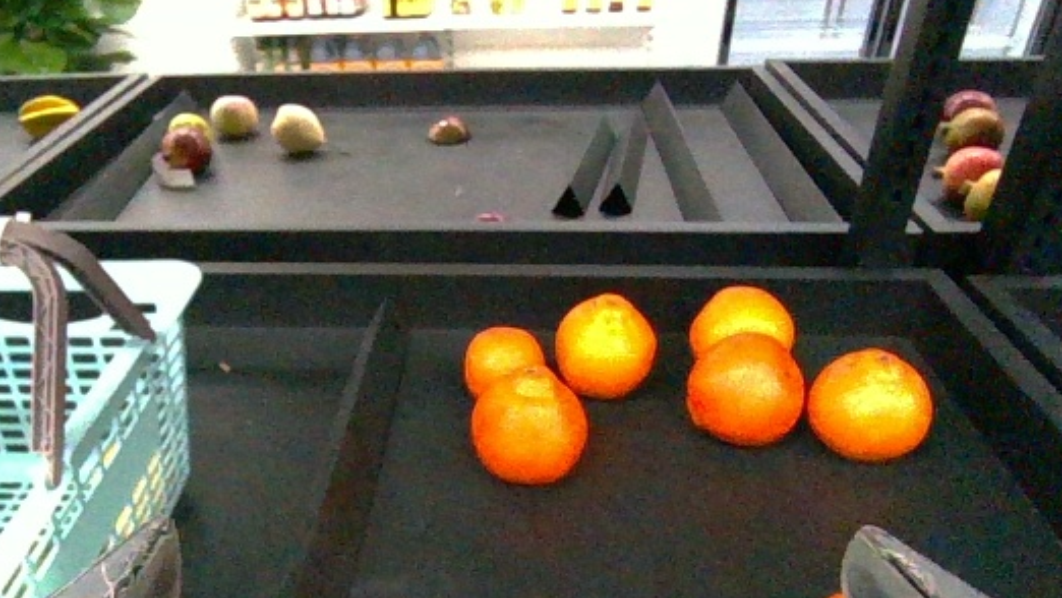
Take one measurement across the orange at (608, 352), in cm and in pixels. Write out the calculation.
True size ≈ 10.1 cm
Edges: (568, 312), (640, 384)
Size in pixels = √((640 − 568)² + (384 − 312)²) = 102 px
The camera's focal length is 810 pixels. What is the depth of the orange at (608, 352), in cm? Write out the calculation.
Depth = focal length × true size / size in pixels = 810 × 10.1 / 102 = 80.2 cm
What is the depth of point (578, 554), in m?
0.642
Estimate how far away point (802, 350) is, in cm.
84.7
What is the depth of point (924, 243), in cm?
88.7
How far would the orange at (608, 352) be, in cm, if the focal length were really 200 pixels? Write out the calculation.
Depth = focal length × true size / size in pixels = 200 × 10.1 / 102 = 19.8 cm
